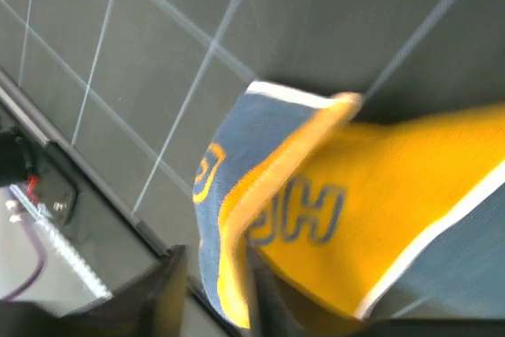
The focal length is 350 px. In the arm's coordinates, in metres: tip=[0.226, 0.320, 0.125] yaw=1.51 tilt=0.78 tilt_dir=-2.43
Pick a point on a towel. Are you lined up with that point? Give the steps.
Towel: pixel (362, 228)
Going straight down, the gripper lands at: (237, 237)
Offset right in the image ≈ 0.040 m
Offset up in the image ≈ -0.012 m, ignoring height (the point only appears above the landing spot because of the viewpoint)
Image right, in the arm's axes = (cos(yaw), sin(yaw)) = (cos(1.51), sin(1.51)) = (0.061, 0.998)
Image up, in the arm's axes = (-sin(yaw), cos(yaw)) = (-0.998, 0.061)
Move = offset right × image right + offset up × image up = 0.040 × (0.061, 0.998) + (-0.012) × (-0.998, 0.061) = (0.014, 0.039) m
Goal = tip + move = (0.226, 0.320) + (0.014, 0.039) = (0.240, 0.359) m
Length of the move = √(0.014² + 0.039²) = 0.041 m
Lined up (within 0.02 m)? 0.041 ≥ 0.02, so no
